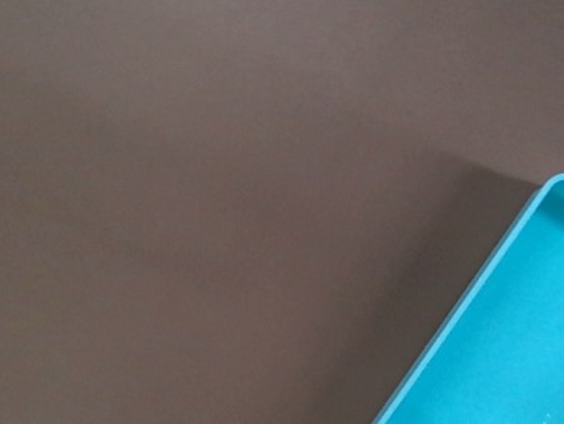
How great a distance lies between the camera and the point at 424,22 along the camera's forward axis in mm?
473

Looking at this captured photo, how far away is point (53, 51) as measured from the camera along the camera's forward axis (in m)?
0.555

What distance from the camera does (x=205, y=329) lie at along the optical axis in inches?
21.20

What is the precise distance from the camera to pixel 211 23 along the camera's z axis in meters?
0.517

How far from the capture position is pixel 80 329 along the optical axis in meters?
0.569

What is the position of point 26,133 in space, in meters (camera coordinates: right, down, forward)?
(-0.209, -0.063, 0.567)

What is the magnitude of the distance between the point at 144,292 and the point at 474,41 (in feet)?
1.092

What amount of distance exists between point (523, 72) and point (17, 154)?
1.368 feet

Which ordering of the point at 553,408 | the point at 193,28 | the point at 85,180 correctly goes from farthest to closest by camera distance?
1. the point at 85,180
2. the point at 193,28
3. the point at 553,408

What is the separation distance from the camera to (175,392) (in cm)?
55.0

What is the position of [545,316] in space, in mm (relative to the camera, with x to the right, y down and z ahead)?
(203, 80, 461)

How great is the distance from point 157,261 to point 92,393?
138mm

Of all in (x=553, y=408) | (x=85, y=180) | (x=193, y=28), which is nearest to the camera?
(x=553, y=408)

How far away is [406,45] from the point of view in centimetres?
47.8

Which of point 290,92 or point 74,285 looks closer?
point 290,92

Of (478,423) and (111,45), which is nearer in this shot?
(478,423)

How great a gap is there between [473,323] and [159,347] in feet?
0.871

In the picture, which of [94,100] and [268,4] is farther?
[94,100]

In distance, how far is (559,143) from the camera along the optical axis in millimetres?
452

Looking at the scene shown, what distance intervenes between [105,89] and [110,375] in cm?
24.2

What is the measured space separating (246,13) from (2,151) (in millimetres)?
239

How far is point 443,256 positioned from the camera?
0.481 metres

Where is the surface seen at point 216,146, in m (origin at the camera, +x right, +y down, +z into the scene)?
(-0.050, -0.051, 0.523)
